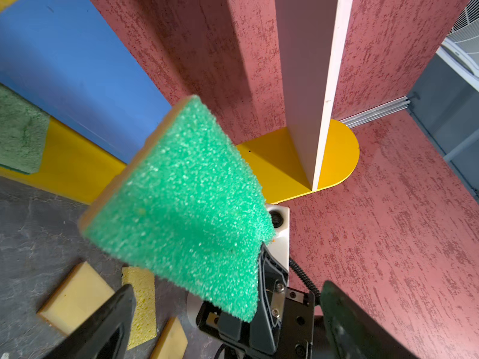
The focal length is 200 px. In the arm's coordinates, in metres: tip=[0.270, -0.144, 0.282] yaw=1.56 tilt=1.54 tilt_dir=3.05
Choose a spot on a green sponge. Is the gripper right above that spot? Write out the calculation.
Green sponge: pixel (1, 133)
Spot straight below the gripper: (19, 348)
Gap right in the picture: about -0.107 m
Gap up in the picture: about 0.176 m
Picture right, in the arm's axes = (cos(yaw), sin(yaw)) = (cos(1.56), sin(1.56)) = (0.011, 1.000)
Picture up, in the arm's axes = (-sin(yaw), cos(yaw)) = (-1.000, 0.011)
Move = gap right * picture right + gap up * picture up = -0.107 * (0.011, 1.000) + 0.176 * (-1.000, 0.011) = (-0.177, -0.105) m
Target = tip + move = (0.270, -0.144) + (-0.177, -0.105) = (0.093, -0.249) m
Distance to move = sqrt((-0.177)^2 + (-0.105)^2) = 0.206 m
Lined up (within 0.02 m)? 0.206 >= 0.02, so no
